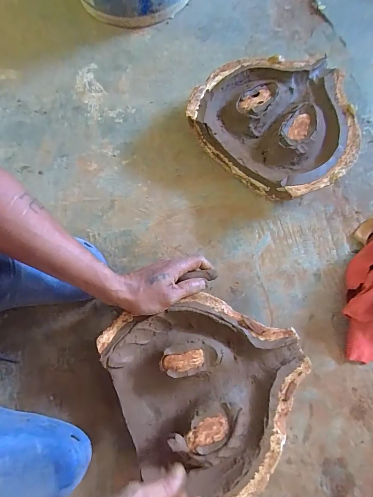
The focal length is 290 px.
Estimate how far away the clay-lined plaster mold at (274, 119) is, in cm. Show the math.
Endpoints: (188, 122), (358, 122)
Actual size ≈ 30.6 cm
Apparent size = 358 - 188 = 170 px
Depth = focal length * actual size / apparent size = 290 * 30.6 / 170 = 52.2 cm
